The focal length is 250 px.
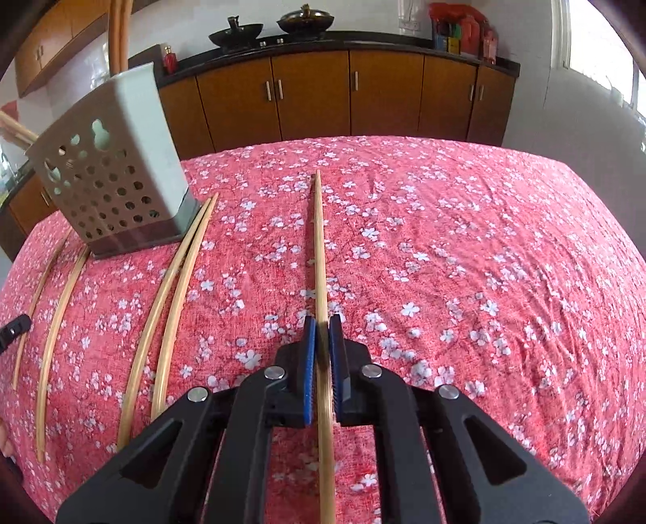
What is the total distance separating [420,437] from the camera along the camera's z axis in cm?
4.5

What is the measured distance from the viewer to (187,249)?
17.6 cm

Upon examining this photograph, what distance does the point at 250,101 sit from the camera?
1.027 meters

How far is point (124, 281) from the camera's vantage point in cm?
15.9

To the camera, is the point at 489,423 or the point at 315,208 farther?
the point at 315,208

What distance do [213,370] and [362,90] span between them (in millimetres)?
1366

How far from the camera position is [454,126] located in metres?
1.243

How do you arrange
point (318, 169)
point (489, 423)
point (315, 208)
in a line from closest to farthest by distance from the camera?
point (489, 423) < point (315, 208) < point (318, 169)

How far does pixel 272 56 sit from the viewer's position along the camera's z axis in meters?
0.863

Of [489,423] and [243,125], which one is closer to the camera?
[489,423]

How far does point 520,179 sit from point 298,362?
34.7 centimetres

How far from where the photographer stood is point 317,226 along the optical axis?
18.0 cm

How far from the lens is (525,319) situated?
0.398 ft

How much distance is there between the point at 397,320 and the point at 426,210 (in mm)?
109

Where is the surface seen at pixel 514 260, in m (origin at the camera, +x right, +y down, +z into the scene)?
(0.151, -0.001, 0.155)

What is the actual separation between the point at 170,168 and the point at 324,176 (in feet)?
0.461

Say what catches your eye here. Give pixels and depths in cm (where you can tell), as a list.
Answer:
- red cloth (485, 262): 15.4 cm
- holder (108, 177)

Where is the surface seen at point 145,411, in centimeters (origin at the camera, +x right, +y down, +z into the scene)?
(-10.2, 8.6, 9.6)
